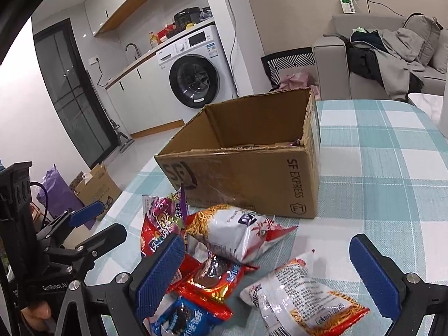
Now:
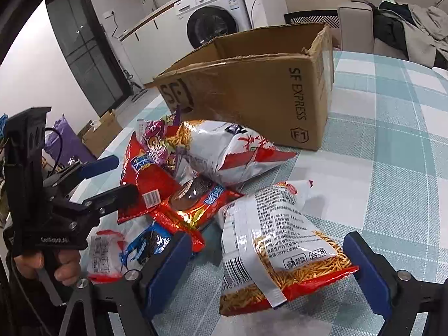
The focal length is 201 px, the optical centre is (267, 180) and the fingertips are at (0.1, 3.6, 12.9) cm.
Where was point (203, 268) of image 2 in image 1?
[231, 330]
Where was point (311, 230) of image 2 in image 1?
[326, 291]
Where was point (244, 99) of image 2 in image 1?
[246, 183]
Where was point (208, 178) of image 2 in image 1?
[225, 258]
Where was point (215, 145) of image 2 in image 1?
[231, 235]
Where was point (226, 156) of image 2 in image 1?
[245, 247]
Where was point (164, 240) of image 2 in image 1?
[196, 313]
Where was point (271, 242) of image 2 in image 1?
[303, 310]
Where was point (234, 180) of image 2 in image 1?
[250, 260]
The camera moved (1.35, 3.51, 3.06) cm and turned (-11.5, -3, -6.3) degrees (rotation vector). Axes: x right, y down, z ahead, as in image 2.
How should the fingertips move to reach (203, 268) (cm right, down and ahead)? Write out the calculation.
In image 1: (231, 330)
Lens distortion: too large to triangulate
Depth ≈ 15.0 cm
Right of the camera ≈ -5.4 cm
Down from the camera ≈ 7.3 cm
From the fingertips = (right, down, depth) − fingertips = (-5.4, 7.3, 15.0) − (0.1, 3.6, 12.9) = (-5.5, 3.7, 2.1) cm
Is that point where the fingertips would close? no
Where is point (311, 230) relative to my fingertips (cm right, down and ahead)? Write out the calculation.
In image 1: (326, 291)
Lens distortion: too large to triangulate
Depth ≈ 11.0 cm
Right of the camera = (x − centre x) × depth / focal length = (311 − 267) × 11.0 / 201 = 2.4 cm
Down from the camera = (y − centre y) × depth / focal length = (230 − 180) × 11.0 / 201 = 2.7 cm
From the fingertips = (right, down, depth) − fingertips = (2.4, 2.7, 11.0) − (0.1, 3.6, 12.9) = (2.3, -0.9, -1.9) cm
Is that point where the fingertips would close? maybe
